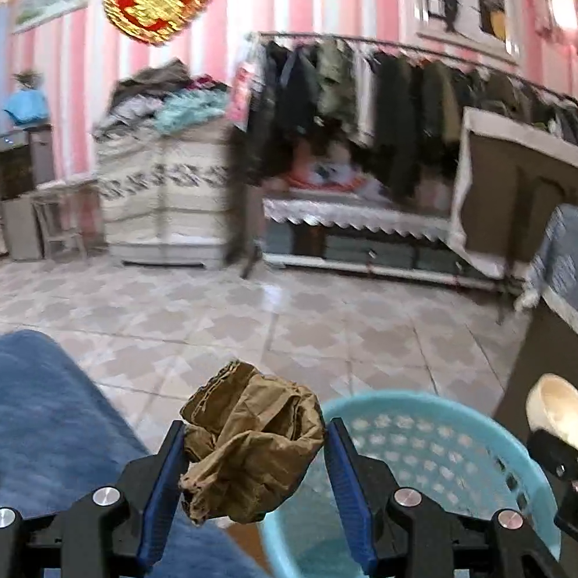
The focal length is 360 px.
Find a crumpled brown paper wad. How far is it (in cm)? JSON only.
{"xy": [250, 445], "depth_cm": 9.4}
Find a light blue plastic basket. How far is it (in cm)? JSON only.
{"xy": [431, 442], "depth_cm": 33.1}
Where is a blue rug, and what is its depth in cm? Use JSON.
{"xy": [23, 396], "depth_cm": 30.6}
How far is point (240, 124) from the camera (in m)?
1.517
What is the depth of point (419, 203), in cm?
191.8
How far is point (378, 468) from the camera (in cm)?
8.7
